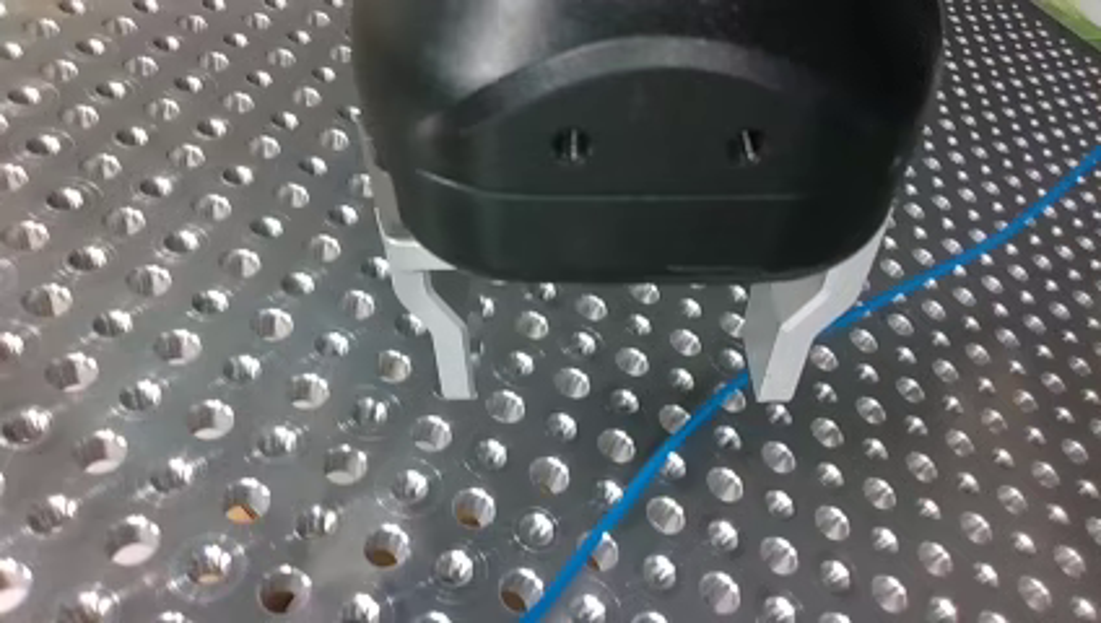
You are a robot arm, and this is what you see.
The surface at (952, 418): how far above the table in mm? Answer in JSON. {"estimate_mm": 0}
